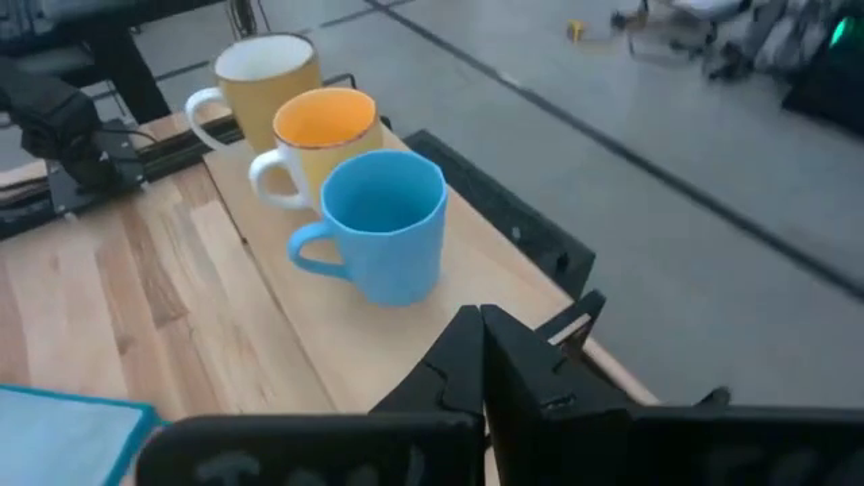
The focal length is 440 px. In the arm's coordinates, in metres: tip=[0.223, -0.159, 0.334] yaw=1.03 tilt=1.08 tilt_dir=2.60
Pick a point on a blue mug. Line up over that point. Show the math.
Blue mug: at (385, 222)
Spot straight below the gripper: below the picture
Error right in the picture ≈ -0.049 m
Error up in the picture ≈ 0.185 m
Picture right, in the arm's axes = (cos(yaw), sin(yaw)) = (cos(1.03), sin(1.03)) = (0.515, 0.857)
Picture up, in the arm's axes = (-sin(yaw), cos(yaw)) = (-0.857, 0.515)
Move = error right × picture right + error up × picture up = -0.049 × (0.515, 0.857) + 0.185 × (-0.857, 0.515) = (-0.184, 0.053) m
Target = tip + move = (0.223, -0.159) + (-0.184, 0.053) = (0.039, -0.106) m
Length of the move = √((-0.184)² + 0.053²) = 0.191 m
Lined up before the move (within 0.02 m)? 0.191 ≥ 0.02, so no
